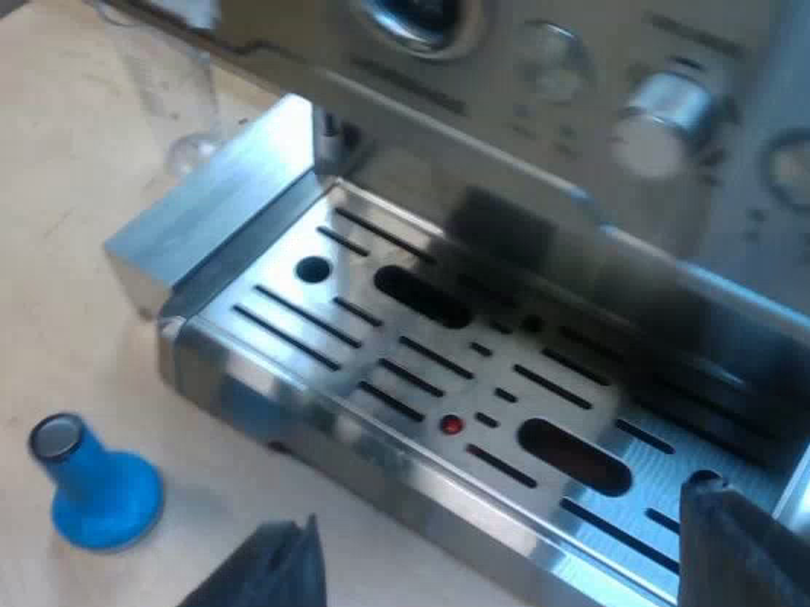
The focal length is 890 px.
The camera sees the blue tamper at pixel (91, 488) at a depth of 40 cm.
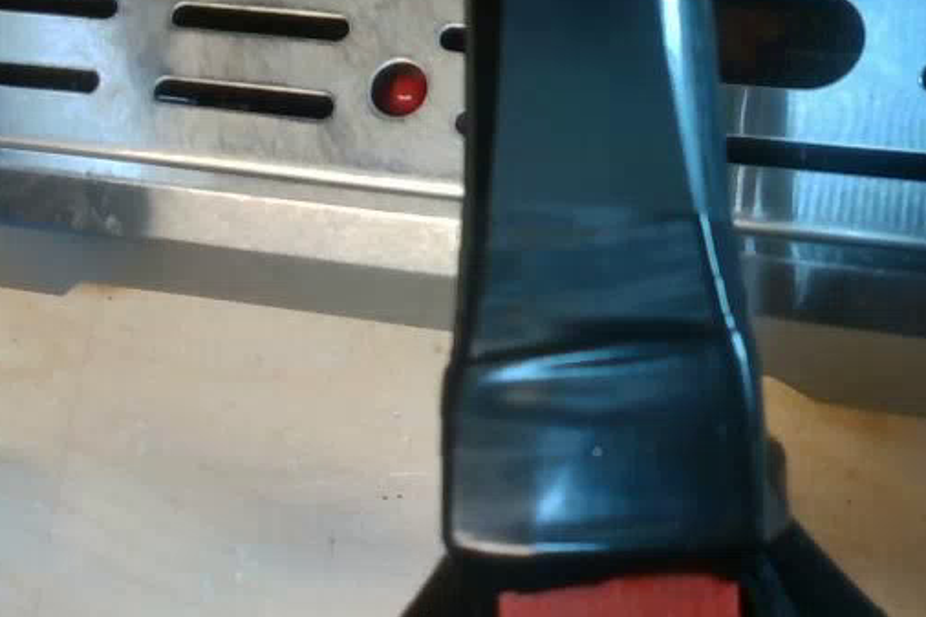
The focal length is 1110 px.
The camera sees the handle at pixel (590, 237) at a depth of 9 cm.
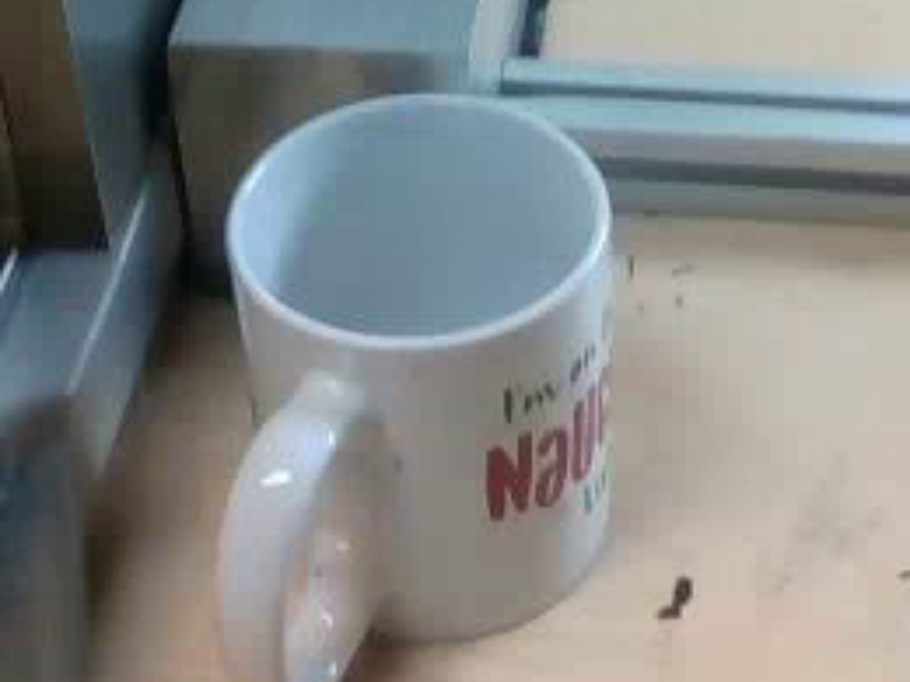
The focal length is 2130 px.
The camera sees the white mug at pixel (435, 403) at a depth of 43 cm.
